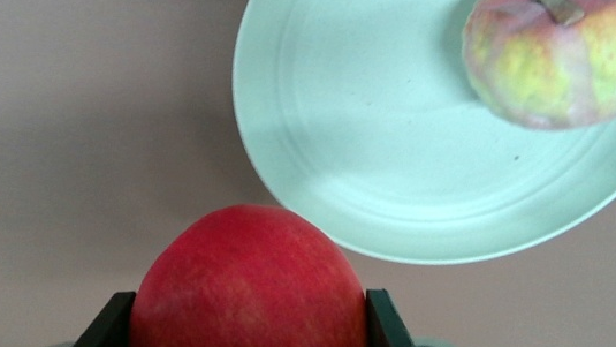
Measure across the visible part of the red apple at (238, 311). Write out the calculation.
True size: about 7.0 cm
Edge pixels: (132, 311), (364, 311)
Apparent size = 364 - 132 = 232 px
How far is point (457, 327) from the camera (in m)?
0.34
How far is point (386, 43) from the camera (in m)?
0.24
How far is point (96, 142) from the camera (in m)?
0.29
